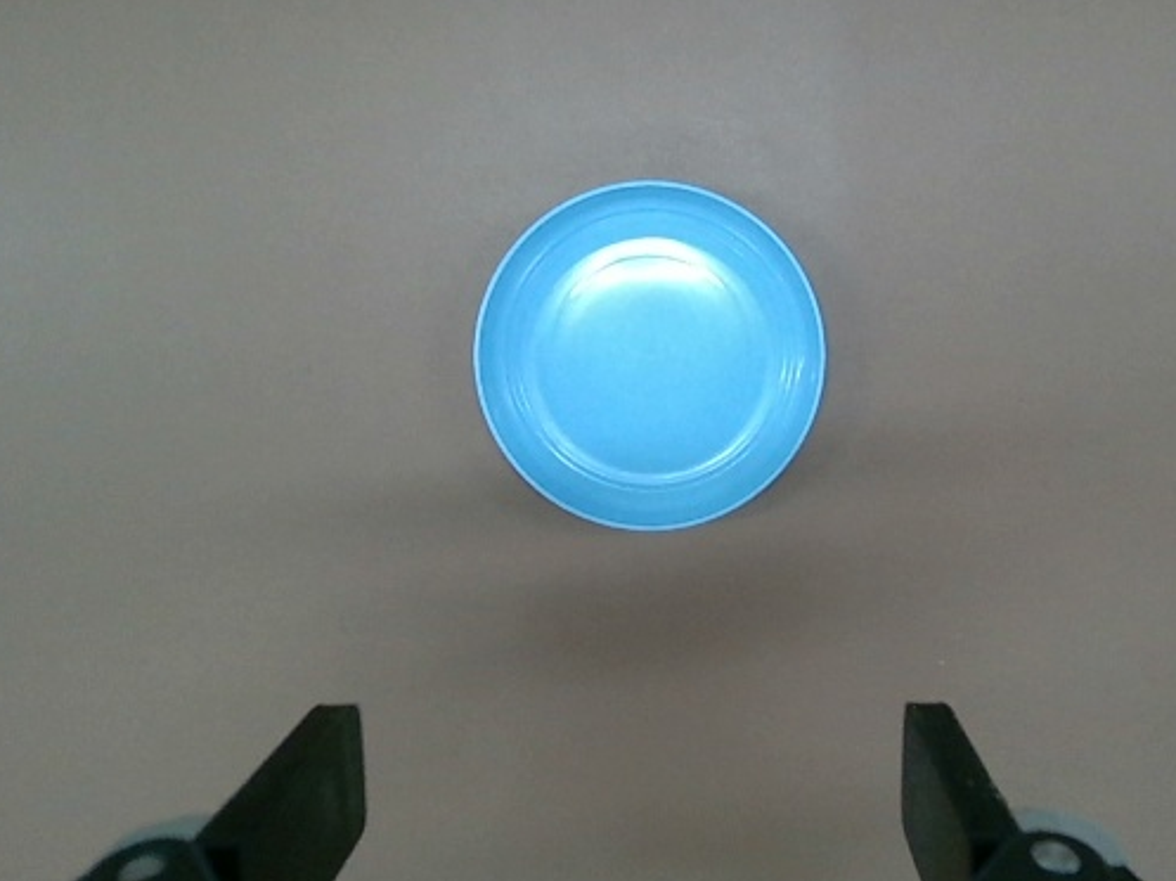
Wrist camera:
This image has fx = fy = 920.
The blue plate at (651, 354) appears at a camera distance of 21 in.
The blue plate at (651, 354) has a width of 8 in.
